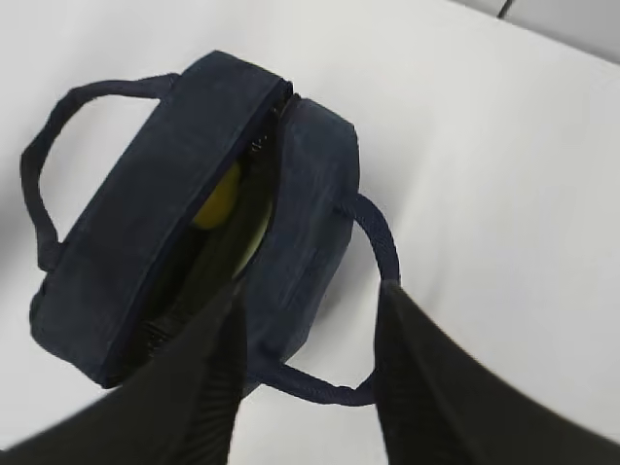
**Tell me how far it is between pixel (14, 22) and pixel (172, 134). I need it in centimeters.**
39.1 cm

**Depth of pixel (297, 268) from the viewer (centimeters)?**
27.0 cm

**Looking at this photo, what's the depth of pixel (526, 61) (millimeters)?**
471 mm

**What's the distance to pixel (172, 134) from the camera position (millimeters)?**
265 mm

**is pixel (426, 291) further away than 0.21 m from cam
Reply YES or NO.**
YES

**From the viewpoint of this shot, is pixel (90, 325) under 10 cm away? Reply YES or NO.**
NO

